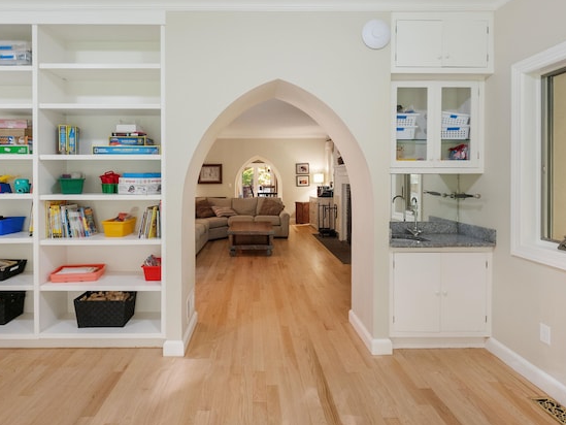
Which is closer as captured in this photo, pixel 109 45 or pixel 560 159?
pixel 560 159

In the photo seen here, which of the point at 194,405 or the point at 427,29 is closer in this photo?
the point at 194,405

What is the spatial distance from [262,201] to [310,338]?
6288mm

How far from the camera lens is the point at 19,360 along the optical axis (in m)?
2.83

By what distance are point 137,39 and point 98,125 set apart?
79 centimetres

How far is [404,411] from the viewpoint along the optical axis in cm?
225

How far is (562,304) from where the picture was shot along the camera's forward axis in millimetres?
2305

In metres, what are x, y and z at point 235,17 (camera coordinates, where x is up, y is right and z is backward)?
(1.46, -0.35, -2.82)

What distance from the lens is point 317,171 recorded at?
1146 centimetres

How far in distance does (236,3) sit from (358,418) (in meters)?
2.86

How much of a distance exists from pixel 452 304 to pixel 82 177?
315cm

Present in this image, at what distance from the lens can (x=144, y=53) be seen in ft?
10.5

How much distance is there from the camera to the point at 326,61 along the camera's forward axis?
112 inches

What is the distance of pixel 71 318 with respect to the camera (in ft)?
10.8

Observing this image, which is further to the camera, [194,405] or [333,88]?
[333,88]

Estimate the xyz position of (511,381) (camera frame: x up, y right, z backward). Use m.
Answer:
(-1.11, 1.51, -2.57)

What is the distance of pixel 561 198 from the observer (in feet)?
8.09

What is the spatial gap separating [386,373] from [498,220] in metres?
1.40

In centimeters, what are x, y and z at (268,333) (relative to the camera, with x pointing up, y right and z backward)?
(-106, -13, -339)

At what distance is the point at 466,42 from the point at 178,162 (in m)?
2.35

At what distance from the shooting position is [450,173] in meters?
3.19
